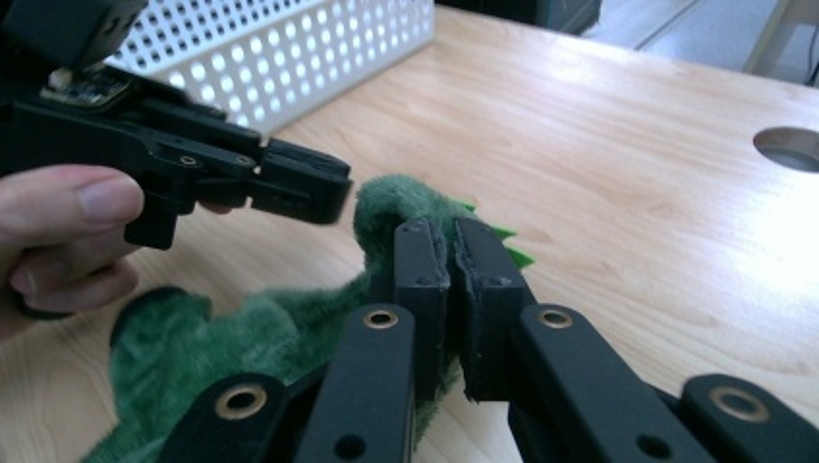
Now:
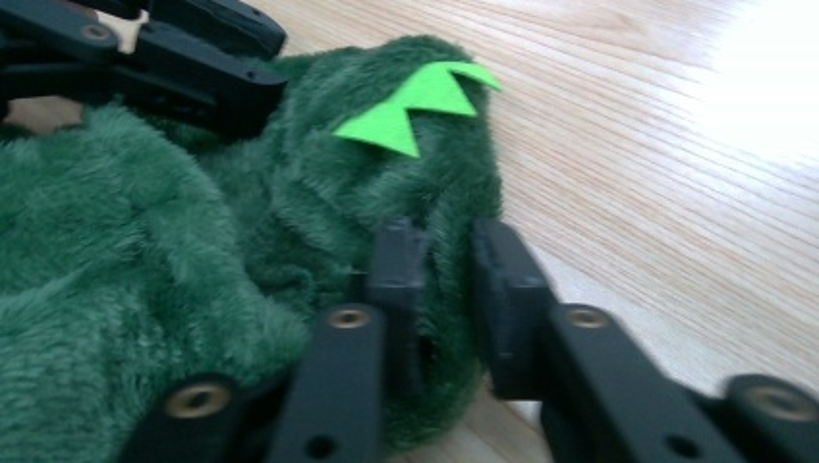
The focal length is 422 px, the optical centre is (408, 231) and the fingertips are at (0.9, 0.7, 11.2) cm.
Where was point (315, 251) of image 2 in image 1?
[389, 437]
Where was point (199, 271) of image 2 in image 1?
[325, 434]
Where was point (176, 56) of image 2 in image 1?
[322, 302]
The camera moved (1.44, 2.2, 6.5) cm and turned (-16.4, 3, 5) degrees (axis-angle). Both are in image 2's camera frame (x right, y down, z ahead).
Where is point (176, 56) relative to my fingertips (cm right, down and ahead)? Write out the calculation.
Match in image 1: (322, 302)
Lens distortion: small
With the camera's turn undone = (322, 302) rotated by (16.4, -3, -5) degrees = (301, 189)
Disparity in y = 189 - 56 = 133 px
Pixels from centre = 189 - 231 = -42 px
Depth = (focal length × move down - pixels from centre × move ahead) / disparity = (422 × 2.2 - (-42) × 6.5) / 133 = (928.4 - (-273)) / 133 = 1201.4 / 133 = 9.0 cm
Right of the camera = (x - centre x) × depth / focal length = (176 - 408) × 9.0 / 422 = -4.9 cm
Down from the camera = (y - centre y) × depth / focal length = (56 - 231) × 9.0 / 422 = -3.7 cm
Offset = (right, down, depth) - fingertips = (-4.9, -3.7, 9.0) - (0.9, 0.7, 11.2) = (-5.8, -4.4, -2.2) cm
If I closed now, would that point be between the fingertips? no
